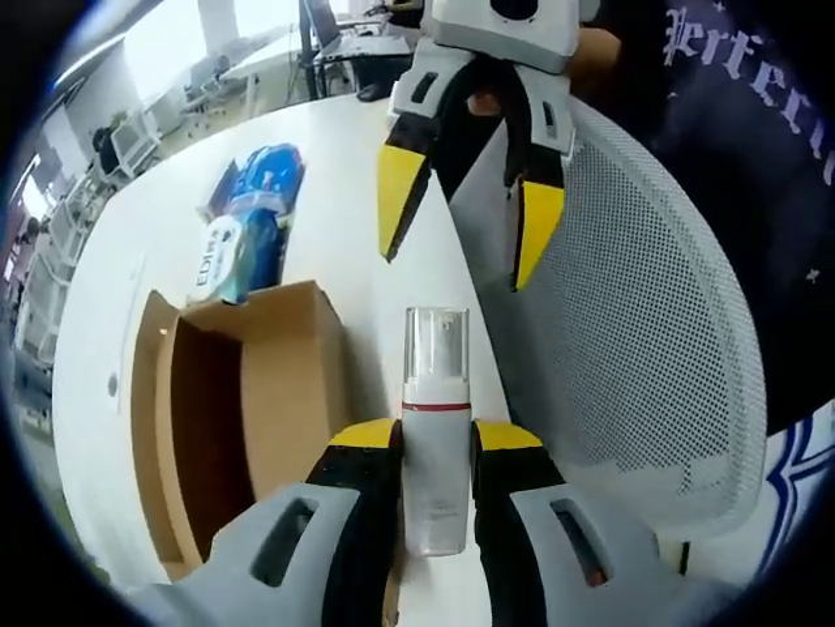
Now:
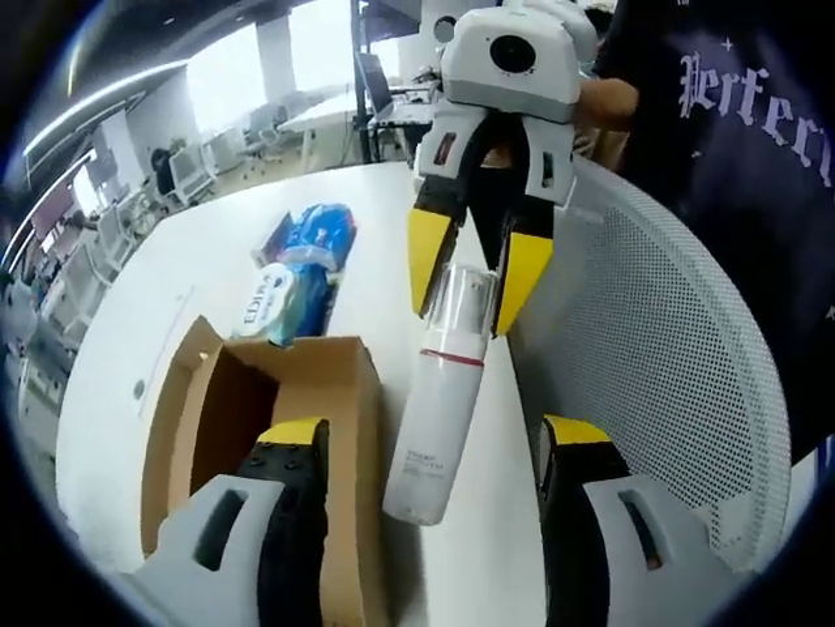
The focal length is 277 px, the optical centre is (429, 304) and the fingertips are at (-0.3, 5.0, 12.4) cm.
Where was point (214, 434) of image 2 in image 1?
[186, 411]
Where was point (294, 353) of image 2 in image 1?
[250, 309]
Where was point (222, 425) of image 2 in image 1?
[191, 399]
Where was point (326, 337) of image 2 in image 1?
[282, 286]
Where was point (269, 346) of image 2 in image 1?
[224, 307]
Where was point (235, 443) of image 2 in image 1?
[205, 414]
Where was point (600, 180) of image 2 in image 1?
[582, 119]
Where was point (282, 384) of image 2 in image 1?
[244, 344]
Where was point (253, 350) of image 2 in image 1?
[210, 315]
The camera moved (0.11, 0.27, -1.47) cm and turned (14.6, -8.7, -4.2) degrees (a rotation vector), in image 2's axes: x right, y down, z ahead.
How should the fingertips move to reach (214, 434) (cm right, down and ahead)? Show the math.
In image 1: (186, 411)
Lens distortion: too large to triangulate
Estimated depth ≈ 17.3 cm
Right of the camera ≈ -19.7 cm
Down from the camera ≈ 11.9 cm
From the fingertips = (right, down, depth) - fingertips = (-19.7, 11.9, 17.3) - (-0.3, 5.0, 12.4) = (-19.4, 6.9, 4.9) cm
Between the fingers? no
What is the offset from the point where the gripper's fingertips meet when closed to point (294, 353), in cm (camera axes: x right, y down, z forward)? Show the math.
In image 1: (250, 309)
Lens distortion: too large to triangulate
Estimated depth ≈ 23.0 cm
Right of the camera ≈ -12.5 cm
Down from the camera ≈ 4.5 cm
From the fingertips = (right, down, depth) - fingertips = (-12.5, 4.5, 23.0) - (-0.3, 5.0, 12.4) = (-12.2, -0.5, 10.6) cm
Between the fingers? no
